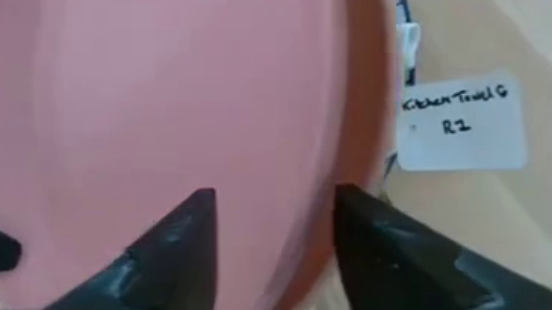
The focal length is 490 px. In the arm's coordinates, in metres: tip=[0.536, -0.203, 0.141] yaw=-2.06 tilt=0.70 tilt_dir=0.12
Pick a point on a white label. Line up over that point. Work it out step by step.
White label: at (462, 118)
Spot straight below the gripper: (373, 221)
Gap right in the image ≈ 0.042 m
Gap up in the image ≈ 0.040 m
Image right, in the arm's axes = (cos(yaw), sin(yaw)) = (cos(-2.06), sin(-2.06)) = (-0.470, -0.883)
Image up, in the arm's axes = (-sin(yaw), cos(yaw)) = (0.883, -0.470)
Move = gap right · image right + gap up · image up = 0.042 · (-0.470, -0.883) + 0.040 · (0.883, -0.470) = (0.016, -0.056) m
Goal = tip + move = (0.536, -0.203) + (0.016, -0.056) = (0.552, -0.259) m
Distance to move = √(0.016² + (-0.056)²) = 0.058 m
Lined up already (within 0.02 m)? 0.058 ≥ 0.02, so no
